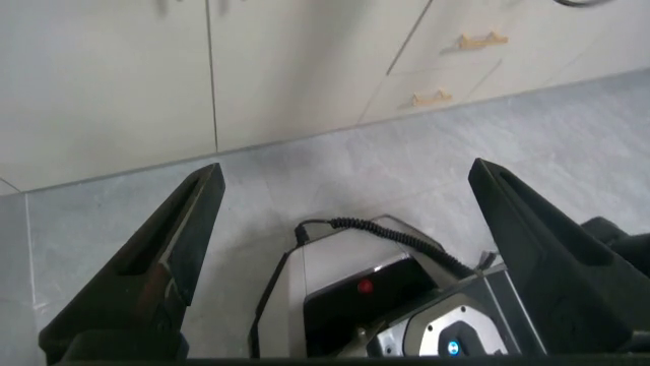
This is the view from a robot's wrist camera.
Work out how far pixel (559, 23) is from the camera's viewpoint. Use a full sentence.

Seen from the camera, pixel (559, 23) lies at a depth of 913 millimeters.

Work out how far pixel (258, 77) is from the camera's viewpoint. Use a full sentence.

Seen from the camera, pixel (258, 77) lies at a depth of 650 millimeters.

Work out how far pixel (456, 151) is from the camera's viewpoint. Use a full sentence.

Seen from the camera, pixel (456, 151) lies at a depth of 1230 millimeters.

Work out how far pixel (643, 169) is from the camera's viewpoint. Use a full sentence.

Seen from the camera, pixel (643, 169) lies at a depth of 1550 millimeters.

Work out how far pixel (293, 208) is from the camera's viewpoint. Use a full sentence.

Seen from the camera, pixel (293, 208) lies at a depth of 962 millimeters.

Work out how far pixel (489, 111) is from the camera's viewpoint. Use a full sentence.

Seen from the camera, pixel (489, 111) lies at a depth of 1351 millimeters.

